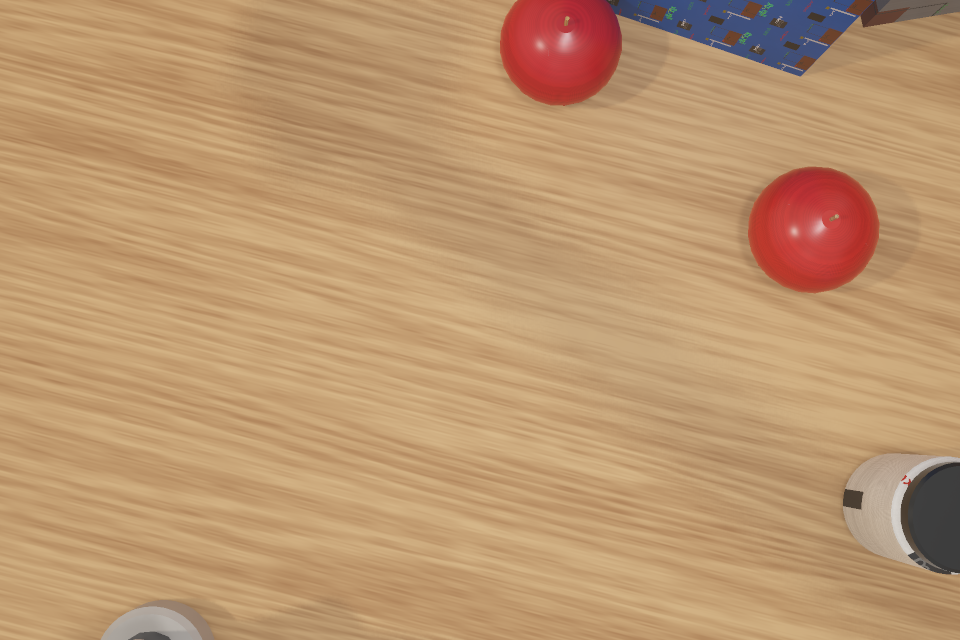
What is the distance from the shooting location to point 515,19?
0.717m

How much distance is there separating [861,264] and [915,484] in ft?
0.465

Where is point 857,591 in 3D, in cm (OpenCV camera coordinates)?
(24.7, 17.7, 74.7)

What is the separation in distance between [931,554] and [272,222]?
0.455m

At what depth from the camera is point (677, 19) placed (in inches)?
29.69

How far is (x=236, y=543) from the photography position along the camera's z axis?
74.3cm

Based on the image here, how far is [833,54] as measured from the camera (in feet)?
2.561

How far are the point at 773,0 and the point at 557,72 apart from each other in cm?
13.5

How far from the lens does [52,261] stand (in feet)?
2.487

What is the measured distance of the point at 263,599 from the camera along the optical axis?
2.427ft

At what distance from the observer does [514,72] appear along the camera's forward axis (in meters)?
0.727

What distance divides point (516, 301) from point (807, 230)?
19.1 cm

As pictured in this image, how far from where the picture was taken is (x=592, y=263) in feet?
2.507

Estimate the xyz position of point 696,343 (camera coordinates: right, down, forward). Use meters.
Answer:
(0.144, 0.016, 0.760)

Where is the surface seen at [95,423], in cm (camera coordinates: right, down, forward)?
(-25.2, 6.8, 74.9)

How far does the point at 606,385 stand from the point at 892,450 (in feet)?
0.636

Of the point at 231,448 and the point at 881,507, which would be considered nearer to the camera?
the point at 881,507

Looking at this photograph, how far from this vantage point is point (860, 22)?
30.84 inches

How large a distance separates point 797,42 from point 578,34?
0.143 metres

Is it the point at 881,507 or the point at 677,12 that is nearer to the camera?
the point at 881,507
